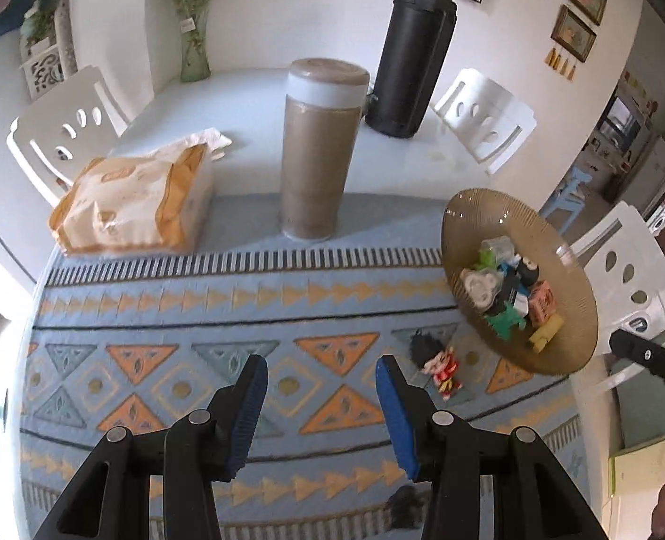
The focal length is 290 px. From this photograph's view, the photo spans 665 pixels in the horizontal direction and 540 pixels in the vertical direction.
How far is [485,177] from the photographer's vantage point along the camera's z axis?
1.742ft

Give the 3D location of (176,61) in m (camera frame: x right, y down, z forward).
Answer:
(-0.437, -0.617, 0.587)

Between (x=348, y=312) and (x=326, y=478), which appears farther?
(x=348, y=312)

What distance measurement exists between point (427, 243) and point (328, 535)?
35.1cm

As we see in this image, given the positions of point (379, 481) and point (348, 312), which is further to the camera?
point (348, 312)

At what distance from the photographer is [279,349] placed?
258mm

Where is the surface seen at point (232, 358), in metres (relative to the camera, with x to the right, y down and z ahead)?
(-0.091, 0.080, 0.245)

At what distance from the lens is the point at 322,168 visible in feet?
0.846

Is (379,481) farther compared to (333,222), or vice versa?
(333,222)

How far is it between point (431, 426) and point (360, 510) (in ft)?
0.629

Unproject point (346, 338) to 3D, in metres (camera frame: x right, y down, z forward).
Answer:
(0.014, 0.066, 0.276)

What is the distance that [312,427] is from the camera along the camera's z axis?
221 mm

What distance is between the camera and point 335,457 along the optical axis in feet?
0.684

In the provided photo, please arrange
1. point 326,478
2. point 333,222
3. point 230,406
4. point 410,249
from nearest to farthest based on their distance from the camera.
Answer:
point 230,406
point 326,478
point 333,222
point 410,249

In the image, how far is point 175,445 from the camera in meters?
0.057

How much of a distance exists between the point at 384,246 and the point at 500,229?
184 millimetres

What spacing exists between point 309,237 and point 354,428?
208 mm

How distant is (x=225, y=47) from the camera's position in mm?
648

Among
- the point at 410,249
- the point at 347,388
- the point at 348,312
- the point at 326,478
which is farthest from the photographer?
the point at 410,249

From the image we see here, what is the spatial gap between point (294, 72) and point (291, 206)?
5.62 inches

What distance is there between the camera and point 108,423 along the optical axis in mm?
179

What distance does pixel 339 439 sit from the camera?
0.718ft

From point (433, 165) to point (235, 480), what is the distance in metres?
0.563
